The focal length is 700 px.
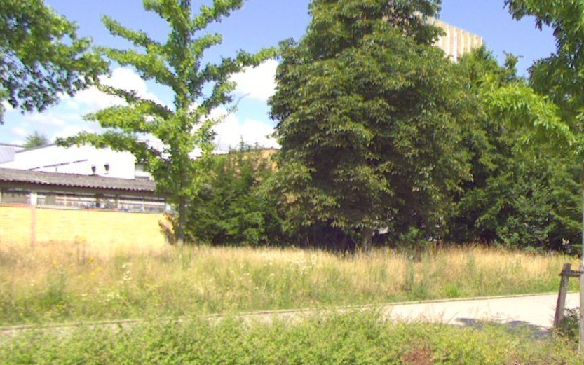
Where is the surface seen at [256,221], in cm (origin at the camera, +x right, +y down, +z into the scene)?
(-139, 149, 2779)

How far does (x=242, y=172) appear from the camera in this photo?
96.1ft

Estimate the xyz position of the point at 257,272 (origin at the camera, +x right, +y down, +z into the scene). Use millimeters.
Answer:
(-675, 1739, 13861)

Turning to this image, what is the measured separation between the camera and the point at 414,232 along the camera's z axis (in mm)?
30744

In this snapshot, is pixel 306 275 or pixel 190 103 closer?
pixel 306 275

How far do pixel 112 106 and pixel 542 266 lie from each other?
498 inches

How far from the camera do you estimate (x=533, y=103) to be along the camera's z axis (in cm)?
816

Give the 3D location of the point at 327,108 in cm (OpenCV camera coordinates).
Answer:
(114, -226, 2258)

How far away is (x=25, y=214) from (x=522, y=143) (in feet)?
65.2

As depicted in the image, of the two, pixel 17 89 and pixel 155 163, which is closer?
pixel 17 89

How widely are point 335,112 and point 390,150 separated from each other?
238cm

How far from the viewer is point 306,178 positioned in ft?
68.9

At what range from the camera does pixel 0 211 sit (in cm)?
2417

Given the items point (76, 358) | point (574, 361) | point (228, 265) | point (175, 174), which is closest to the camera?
point (76, 358)

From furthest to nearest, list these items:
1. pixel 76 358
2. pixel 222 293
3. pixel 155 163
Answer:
1. pixel 155 163
2. pixel 222 293
3. pixel 76 358

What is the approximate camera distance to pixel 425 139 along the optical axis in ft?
66.7

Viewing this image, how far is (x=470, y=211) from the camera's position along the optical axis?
99.8 feet

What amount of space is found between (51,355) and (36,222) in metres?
21.7

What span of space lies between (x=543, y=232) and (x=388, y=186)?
41.3 ft

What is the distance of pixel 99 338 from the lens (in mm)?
4914

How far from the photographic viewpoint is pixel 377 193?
21079 mm

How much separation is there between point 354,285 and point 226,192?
14568mm
